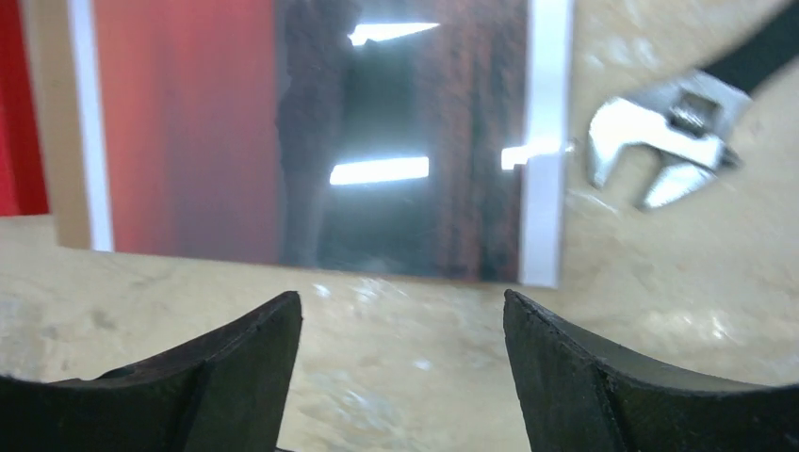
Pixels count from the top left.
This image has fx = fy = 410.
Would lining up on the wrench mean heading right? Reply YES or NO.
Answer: YES
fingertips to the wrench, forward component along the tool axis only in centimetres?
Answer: Around 6 centimetres forward.
